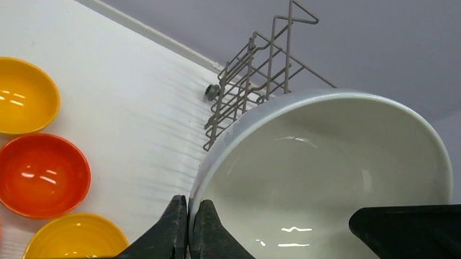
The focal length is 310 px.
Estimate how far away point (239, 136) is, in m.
0.113
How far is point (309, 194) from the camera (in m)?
0.174
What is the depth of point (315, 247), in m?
0.176
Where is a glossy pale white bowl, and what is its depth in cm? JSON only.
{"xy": [310, 158], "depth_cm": 16.5}
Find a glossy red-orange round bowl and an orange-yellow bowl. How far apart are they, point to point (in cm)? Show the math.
Glossy red-orange round bowl: at (39, 175), depth ≈ 39.9 cm
Orange-yellow bowl: at (9, 96), depth ≈ 41.2 cm
Difference in the image plane ≈ 11.7 cm
Depth difference = 41.2 - 39.9 = 1.3 cm
Straight-line distance = √(difference in the image plane² + depth difference²) = √(11.7² + 1.3²) = 11.8 cm
